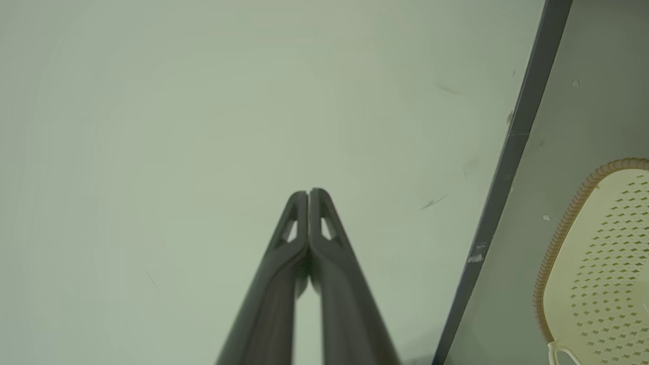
(1) Tell me the distance from the viewpoint to the spot at (525, 132). (Unit: meters) Number only.
Solution: 0.627
(2) As seen in the photo, which lies farther from the camera: the spot at (640, 101) or the spot at (207, 222)?
Solution: spot at (207, 222)
(3) Distance from camera: which is greater, the spot at (187, 323) or the spot at (535, 224)?
Solution: spot at (187, 323)
(4) what depth is the spot at (509, 281) at
(Unit: meters) Number only.
Solution: 0.747
(5) Along the viewing direction, how far away is the spot at (467, 214) (meters)? Number only.
Solution: 0.739
(6) Calculate the distance from the spot at (640, 101) to the spot at (467, 214). (Unit: meters) Number only.
Solution: 0.363
(7) distance from the spot at (187, 323) to the spot at (525, 132) (meters)? Number only.
Solution: 0.877
